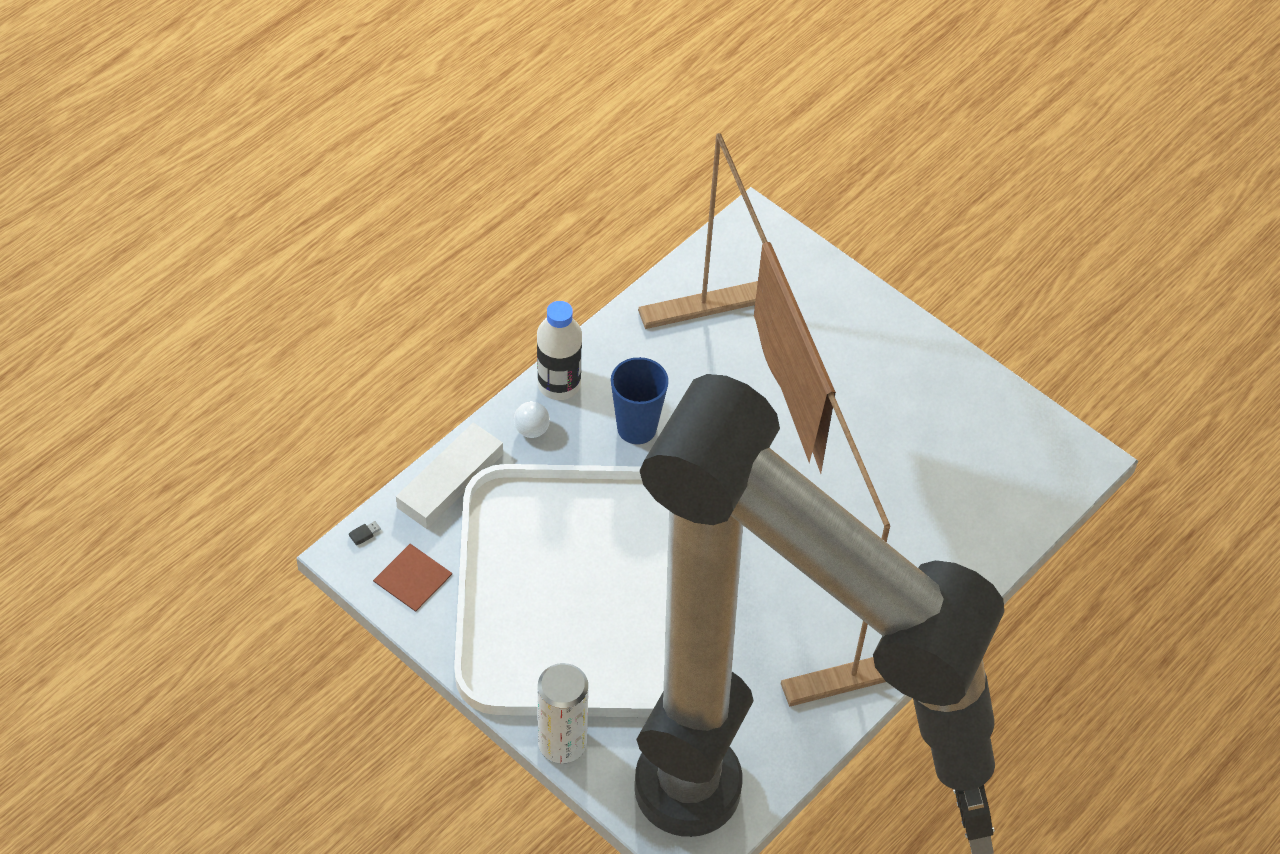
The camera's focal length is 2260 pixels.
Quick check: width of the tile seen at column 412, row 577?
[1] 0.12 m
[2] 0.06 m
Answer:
[2]
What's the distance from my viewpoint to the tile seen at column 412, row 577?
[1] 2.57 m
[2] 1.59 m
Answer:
[1]
